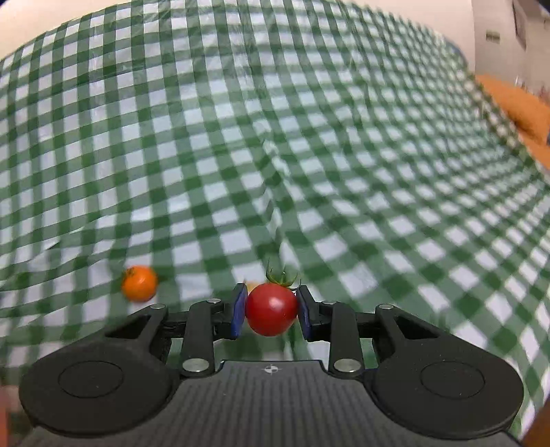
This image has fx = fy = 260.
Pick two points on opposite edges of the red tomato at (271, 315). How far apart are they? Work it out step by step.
Physical size ≈ 2.8 cm
Edges: (271, 282), (271, 336)
Apparent size = 336 - 282 = 54 px
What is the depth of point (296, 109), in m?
0.481
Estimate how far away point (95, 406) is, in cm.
3.4
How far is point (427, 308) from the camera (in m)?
0.195
